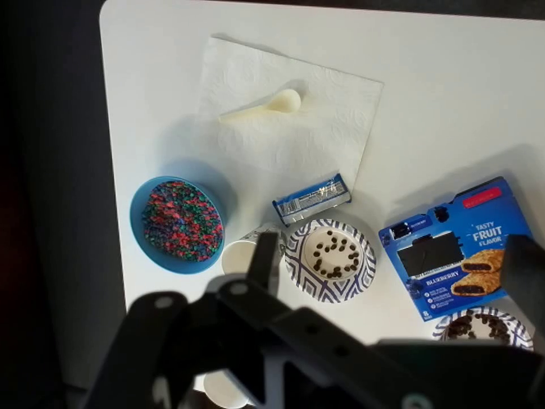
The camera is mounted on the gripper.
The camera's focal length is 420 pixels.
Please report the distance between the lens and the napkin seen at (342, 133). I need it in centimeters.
The depth is 63 cm.
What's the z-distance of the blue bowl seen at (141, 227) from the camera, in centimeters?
The blue bowl seen at (141, 227) sits about 76 cm away.
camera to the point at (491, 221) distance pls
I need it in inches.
Estimated at 21 in.
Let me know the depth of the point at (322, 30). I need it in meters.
I'd estimate 0.60 m.
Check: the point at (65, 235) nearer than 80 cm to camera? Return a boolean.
false
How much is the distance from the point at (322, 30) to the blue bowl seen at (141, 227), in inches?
Estimated: 18 in.
